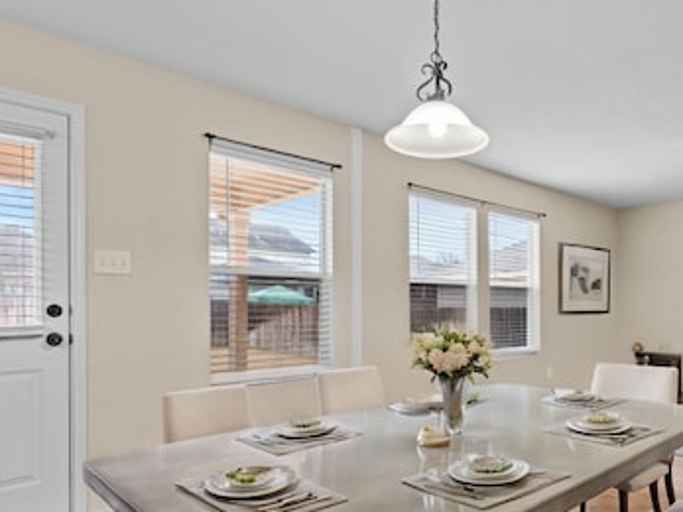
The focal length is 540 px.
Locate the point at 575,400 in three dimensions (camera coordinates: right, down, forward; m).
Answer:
(1.05, 0.64, 2.21)

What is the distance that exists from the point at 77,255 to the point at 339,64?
66.8 inches

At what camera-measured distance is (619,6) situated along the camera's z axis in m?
2.37

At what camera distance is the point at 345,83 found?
3351 millimetres

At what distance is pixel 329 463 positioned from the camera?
1.53 m

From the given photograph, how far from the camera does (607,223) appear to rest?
21.5 ft

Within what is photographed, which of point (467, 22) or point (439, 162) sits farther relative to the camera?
point (439, 162)

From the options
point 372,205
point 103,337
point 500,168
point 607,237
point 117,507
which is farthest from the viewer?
point 607,237

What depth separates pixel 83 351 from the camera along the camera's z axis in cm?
298

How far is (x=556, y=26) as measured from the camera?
2574mm

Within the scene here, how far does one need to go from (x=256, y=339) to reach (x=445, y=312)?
184 centimetres

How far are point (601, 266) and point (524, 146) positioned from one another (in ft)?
9.12

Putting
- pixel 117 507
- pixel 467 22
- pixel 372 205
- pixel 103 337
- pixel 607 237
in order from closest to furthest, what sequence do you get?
pixel 117 507
pixel 467 22
pixel 103 337
pixel 372 205
pixel 607 237

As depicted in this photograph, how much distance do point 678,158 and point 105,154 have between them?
4433 millimetres

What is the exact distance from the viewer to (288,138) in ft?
12.4

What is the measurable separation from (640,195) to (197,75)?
4997 millimetres

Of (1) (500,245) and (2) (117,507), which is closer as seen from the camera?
(2) (117,507)

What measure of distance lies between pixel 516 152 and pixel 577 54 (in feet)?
5.67

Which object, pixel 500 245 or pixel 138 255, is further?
pixel 500 245

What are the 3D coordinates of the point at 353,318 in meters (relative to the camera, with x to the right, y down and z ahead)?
(0.11, 0.46, 3.94)

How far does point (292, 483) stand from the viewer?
1.32 m

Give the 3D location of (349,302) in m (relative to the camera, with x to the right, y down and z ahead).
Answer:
(0.08, 0.35, 3.93)

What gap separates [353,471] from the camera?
4.74 ft
